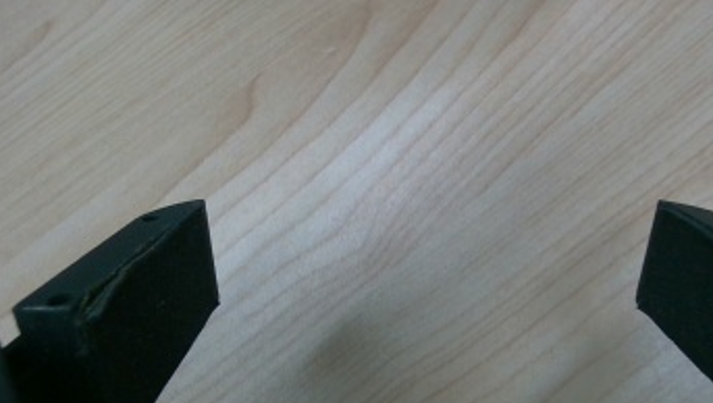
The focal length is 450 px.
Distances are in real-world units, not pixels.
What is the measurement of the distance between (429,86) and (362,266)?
2.43 inches

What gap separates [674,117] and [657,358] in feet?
0.219

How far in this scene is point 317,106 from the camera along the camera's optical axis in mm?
151

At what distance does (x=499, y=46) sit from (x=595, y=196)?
0.190ft

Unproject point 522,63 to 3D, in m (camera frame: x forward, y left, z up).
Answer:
(0.139, -0.052, 0.043)

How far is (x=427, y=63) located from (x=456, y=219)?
5.5cm

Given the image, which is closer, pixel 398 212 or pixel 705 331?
pixel 705 331

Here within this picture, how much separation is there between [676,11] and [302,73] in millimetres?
121

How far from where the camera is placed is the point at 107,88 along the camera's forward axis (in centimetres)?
17.8

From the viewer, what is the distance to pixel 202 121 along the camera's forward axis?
0.160 metres

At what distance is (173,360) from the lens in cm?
7.8

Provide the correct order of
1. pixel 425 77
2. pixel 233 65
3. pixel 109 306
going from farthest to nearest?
pixel 233 65, pixel 425 77, pixel 109 306

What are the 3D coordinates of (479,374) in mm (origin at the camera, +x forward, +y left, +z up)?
(107, -30, -42)

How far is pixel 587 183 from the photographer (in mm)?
119

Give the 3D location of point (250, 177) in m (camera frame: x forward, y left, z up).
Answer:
(0.146, 0.033, 0.007)

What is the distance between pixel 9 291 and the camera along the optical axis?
151mm

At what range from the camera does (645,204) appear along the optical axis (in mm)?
113

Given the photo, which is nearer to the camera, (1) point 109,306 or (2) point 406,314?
(1) point 109,306

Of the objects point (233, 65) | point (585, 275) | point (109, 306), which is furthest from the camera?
point (233, 65)

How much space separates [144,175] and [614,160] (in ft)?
0.481

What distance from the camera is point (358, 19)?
6.38 inches

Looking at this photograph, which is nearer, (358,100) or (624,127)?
(624,127)

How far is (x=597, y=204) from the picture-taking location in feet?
0.380
